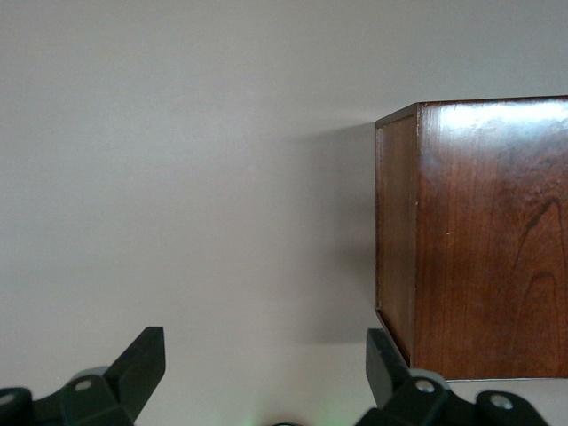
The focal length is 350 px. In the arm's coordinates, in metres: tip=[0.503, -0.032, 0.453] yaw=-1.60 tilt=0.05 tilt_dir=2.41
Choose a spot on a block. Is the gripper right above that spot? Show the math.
Block: at (472, 172)
Where the gripper would land: (289, 219)
Error right in the picture ≈ 0.216 m
Error up in the picture ≈ 0.080 m
Picture right, in the arm's axes = (cos(yaw), sin(yaw)) = (cos(-1.60), sin(-1.60)) = (-0.029, -1.000)
Picture up, in the arm's axes = (-sin(yaw), cos(yaw)) = (1.000, -0.029)
Move = error right × picture right + error up × picture up = 0.216 × (-0.029, -1.000) + 0.080 × (1.000, -0.029) = (0.074, -0.218) m
New position = tip + move = (0.503, -0.032) + (0.074, -0.218) = (0.577, -0.250) m
Length of the move = √(0.074² + (-0.218)²) = 0.230 m
Lined up (within 0.02 m)? 0.230 ≥ 0.02, so no
